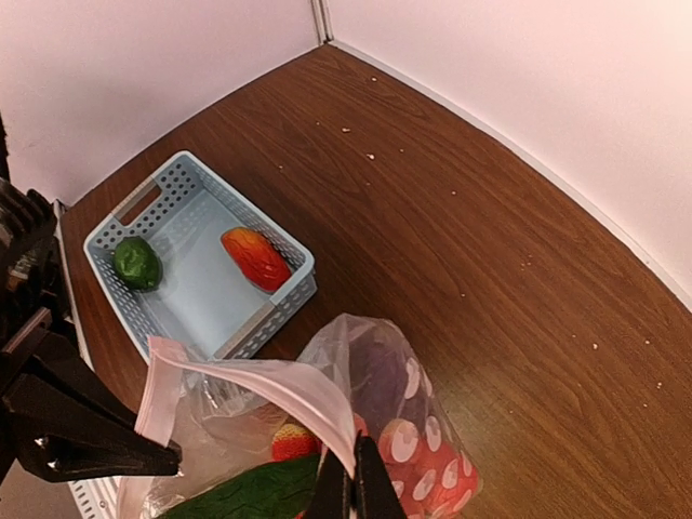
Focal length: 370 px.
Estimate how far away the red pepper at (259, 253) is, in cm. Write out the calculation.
Real size ≈ 5.0 cm
Edges: (240, 270), (272, 243)
Size in pixels = √((272 − 240)² + (270 − 243)²) = 42 px
Distance = focal length × real size / size in pixels = 370 × 5.0 / 42 = 44.0 cm
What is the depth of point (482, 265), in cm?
43.8
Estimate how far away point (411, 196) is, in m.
0.50
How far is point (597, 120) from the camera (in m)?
0.39
